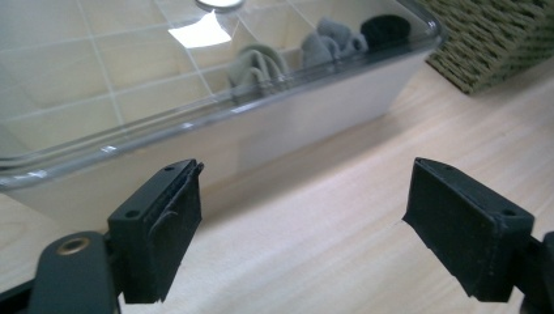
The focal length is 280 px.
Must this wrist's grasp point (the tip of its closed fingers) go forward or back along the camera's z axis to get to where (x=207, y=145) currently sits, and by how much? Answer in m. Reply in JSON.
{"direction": "forward", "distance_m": 0.046}

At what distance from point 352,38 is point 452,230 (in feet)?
0.511

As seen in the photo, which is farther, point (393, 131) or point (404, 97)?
point (404, 97)

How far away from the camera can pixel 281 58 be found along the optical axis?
0.171 metres

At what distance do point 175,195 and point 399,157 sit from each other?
0.210 meters

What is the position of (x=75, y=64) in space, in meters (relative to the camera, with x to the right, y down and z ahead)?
(-0.145, -0.066, 0.201)

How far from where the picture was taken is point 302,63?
0.679 ft

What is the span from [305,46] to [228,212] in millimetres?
127

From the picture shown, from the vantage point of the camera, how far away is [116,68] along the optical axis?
22.6 centimetres

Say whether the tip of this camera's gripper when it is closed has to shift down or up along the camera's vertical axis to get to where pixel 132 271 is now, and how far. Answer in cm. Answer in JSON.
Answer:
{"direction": "down", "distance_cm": 1.9}

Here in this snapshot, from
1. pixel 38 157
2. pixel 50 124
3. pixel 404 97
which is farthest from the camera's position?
pixel 404 97

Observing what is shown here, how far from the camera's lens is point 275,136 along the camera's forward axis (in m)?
0.192

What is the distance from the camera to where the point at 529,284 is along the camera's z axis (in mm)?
61

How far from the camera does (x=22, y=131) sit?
0.160 m

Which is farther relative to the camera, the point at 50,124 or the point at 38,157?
the point at 50,124

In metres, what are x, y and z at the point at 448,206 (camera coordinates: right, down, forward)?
(0.047, 0.013, 0.077)

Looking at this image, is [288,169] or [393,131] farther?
[393,131]

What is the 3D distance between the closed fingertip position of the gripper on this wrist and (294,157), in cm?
11.2

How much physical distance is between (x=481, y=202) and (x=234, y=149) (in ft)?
0.443

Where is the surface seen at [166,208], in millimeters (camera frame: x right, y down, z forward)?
(-29, 13, 73)

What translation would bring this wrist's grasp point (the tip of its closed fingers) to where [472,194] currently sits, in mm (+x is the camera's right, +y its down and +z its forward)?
(41, 2, -40)

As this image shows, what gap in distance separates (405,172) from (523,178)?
0.372ft

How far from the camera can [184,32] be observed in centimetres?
23.5

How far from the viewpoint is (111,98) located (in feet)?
0.578

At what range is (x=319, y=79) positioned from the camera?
0.544 ft

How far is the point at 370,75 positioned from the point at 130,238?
0.171m

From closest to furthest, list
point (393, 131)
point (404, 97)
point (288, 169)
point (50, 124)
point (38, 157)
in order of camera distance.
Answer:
1. point (38, 157)
2. point (50, 124)
3. point (288, 169)
4. point (393, 131)
5. point (404, 97)
